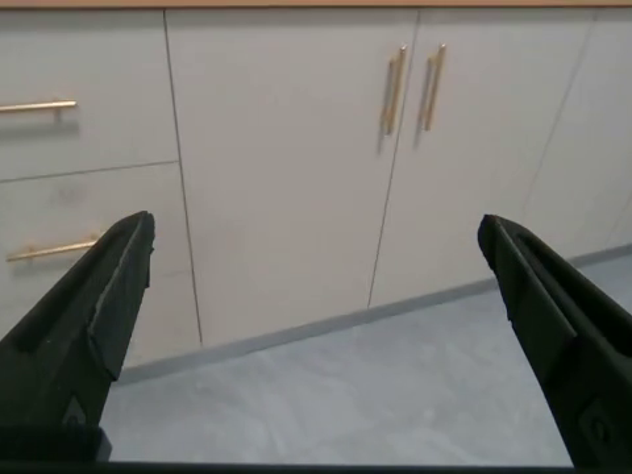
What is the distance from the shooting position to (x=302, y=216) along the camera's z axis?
922mm

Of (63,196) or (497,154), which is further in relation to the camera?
(497,154)

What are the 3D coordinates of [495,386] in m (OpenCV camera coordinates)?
(0.431, 0.361, 1.065)

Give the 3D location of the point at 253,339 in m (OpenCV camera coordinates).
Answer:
(-0.160, 0.258, 1.082)

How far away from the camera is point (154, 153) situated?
0.695m

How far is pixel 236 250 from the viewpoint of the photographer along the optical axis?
0.893 m

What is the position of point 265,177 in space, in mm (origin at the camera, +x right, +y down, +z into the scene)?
(-99, -116, 823)

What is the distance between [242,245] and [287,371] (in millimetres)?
334

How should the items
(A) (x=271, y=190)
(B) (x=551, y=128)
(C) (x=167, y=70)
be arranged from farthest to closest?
(B) (x=551, y=128) > (A) (x=271, y=190) > (C) (x=167, y=70)

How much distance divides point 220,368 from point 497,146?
85.5 cm

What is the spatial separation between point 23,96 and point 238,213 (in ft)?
1.325

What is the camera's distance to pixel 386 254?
44.36 inches

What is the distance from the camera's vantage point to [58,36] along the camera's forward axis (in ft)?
1.785

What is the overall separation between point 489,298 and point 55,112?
3.847 feet

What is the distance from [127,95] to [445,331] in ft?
3.116

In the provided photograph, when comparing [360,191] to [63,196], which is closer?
[63,196]

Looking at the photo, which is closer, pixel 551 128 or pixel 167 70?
pixel 167 70

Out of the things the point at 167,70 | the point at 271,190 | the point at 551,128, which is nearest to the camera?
the point at 167,70

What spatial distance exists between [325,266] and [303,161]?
1.000 feet

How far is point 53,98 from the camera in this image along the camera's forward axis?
0.582 m

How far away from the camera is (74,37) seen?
21.77 inches

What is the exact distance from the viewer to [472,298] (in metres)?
1.284

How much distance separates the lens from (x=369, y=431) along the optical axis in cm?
93.5
